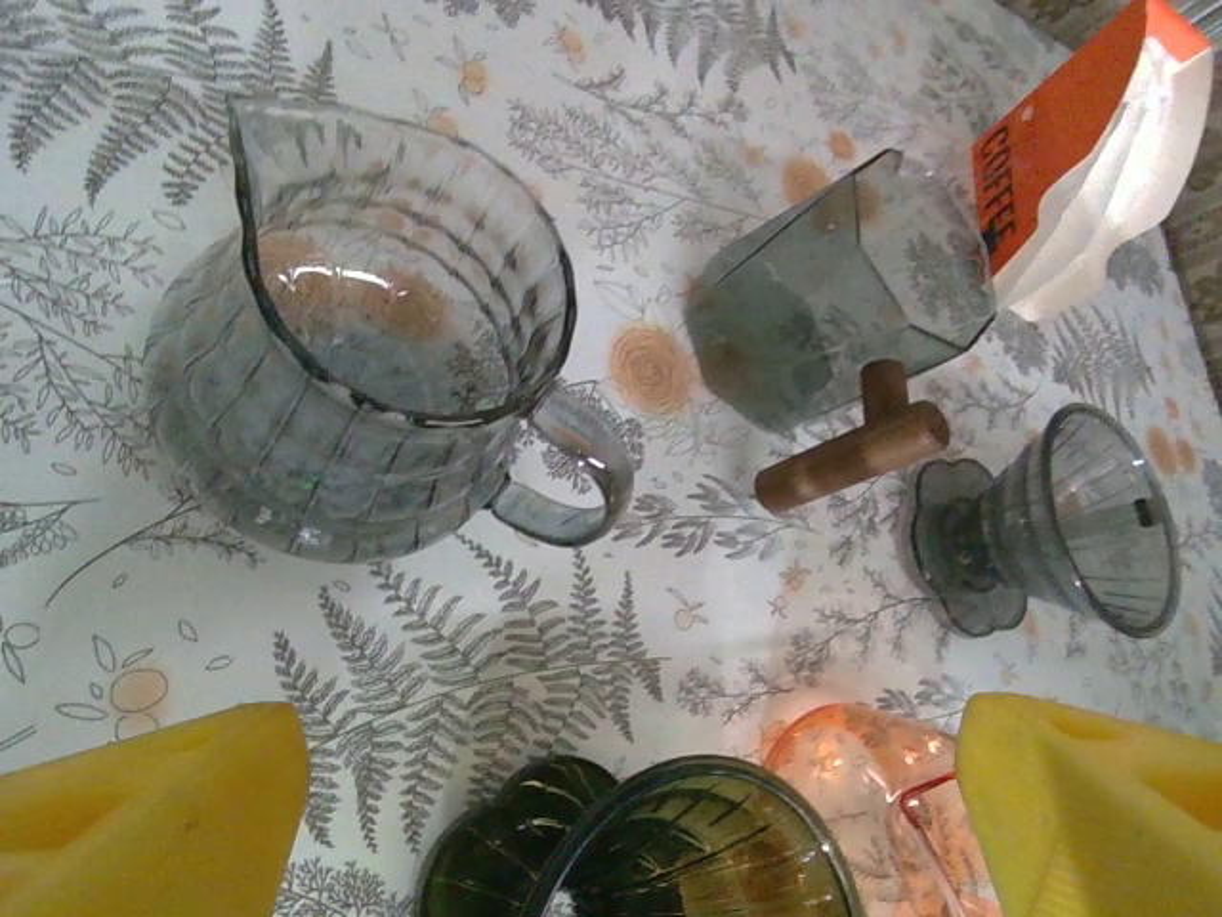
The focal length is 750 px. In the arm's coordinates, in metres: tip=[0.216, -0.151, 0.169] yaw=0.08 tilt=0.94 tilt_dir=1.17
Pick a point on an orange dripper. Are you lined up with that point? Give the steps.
Orange dripper: at (860, 767)
Going straight down, the gripper lands at: (346, 733)
Gap right in the picture ≈ 0.215 m
Gap up in the picture ≈ -0.015 m
Picture right, in the arm's axes = (cos(yaw), sin(yaw)) = (cos(0.08), sin(0.08)) = (0.997, 0.080)
Picture up, in the arm's axes = (-sin(yaw), cos(yaw)) = (-0.080, 0.997)
Move = gap right × picture right + gap up × picture up = 0.215 × (0.997, 0.080) + (-0.015) × (-0.080, 0.997) = (0.216, 0.002) m
New position = tip + move = (0.216, -0.151) + (0.216, 0.002) = (0.432, -0.149) m
Distance to move = √(0.216² + 0.002²) = 0.216 m
Lined up (within 0.02 m)? 0.216 ≥ 0.02, so no
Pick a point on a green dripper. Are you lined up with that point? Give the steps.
Green dripper: at (650, 841)
Going straight down, the gripper lands at: (346, 733)
Gap right in the picture ≈ 0.080 m
Gap up in the picture ≈ -0.030 m
Picture right, in the arm's axes = (cos(yaw), sin(yaw)) = (cos(0.08), sin(0.08)) = (0.997, 0.080)
Picture up, in the arm's axes = (-sin(yaw), cos(yaw)) = (-0.080, 0.997)
Move = gap right × picture right + gap up × picture up = 0.080 × (0.997, 0.080) + (-0.030) × (-0.080, 0.997) = (0.082, -0.024) m
New position = tip + move = (0.216, -0.151) + (0.082, -0.024) = (0.298, -0.175) m
Distance to move = √(0.082² + (-0.024)²) = 0.085 m
Lined up (within 0.02 m)? 0.085 ≥ 0.02, so no
